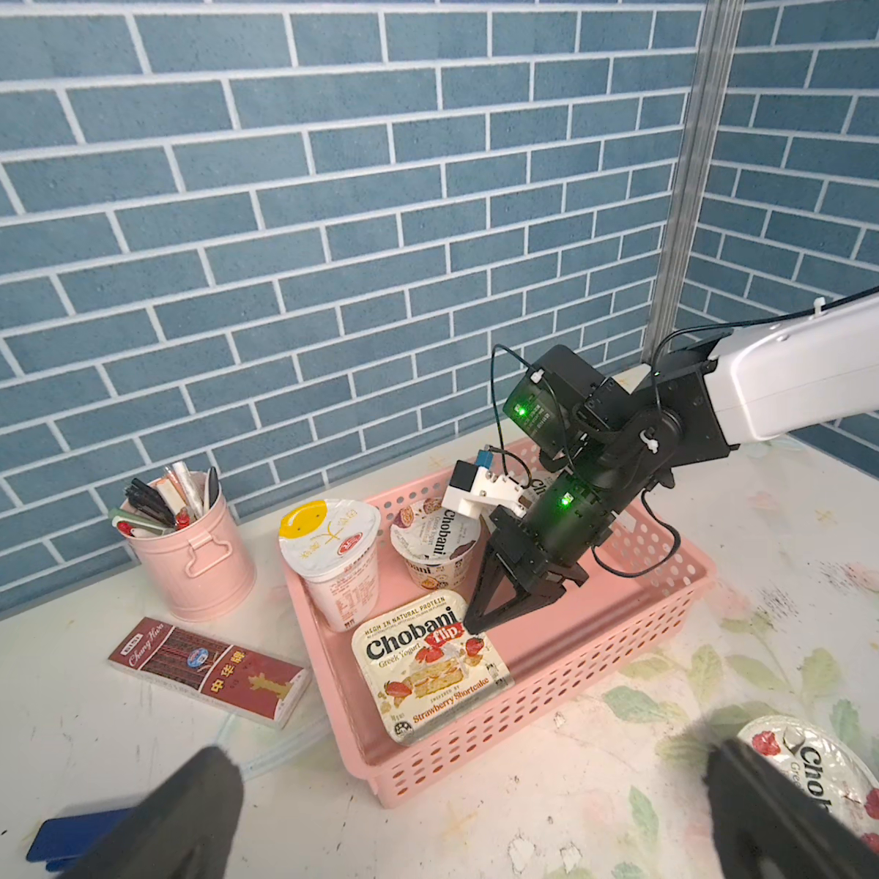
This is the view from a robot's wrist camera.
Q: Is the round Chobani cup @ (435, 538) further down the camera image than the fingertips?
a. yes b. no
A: b
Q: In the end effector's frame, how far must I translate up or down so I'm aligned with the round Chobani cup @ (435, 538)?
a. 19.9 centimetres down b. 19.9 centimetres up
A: a
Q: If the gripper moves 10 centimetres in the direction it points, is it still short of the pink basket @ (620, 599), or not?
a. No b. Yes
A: b
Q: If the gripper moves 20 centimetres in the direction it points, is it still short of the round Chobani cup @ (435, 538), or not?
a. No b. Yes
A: b
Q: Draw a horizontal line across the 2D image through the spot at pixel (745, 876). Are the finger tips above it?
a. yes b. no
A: a
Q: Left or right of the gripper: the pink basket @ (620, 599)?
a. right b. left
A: a
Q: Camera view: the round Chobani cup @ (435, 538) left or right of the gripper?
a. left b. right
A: a
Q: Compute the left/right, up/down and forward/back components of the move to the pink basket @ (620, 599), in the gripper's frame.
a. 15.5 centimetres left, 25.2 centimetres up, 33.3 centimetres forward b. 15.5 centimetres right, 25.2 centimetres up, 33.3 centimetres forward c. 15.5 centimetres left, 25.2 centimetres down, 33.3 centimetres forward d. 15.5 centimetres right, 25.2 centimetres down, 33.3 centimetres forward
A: d
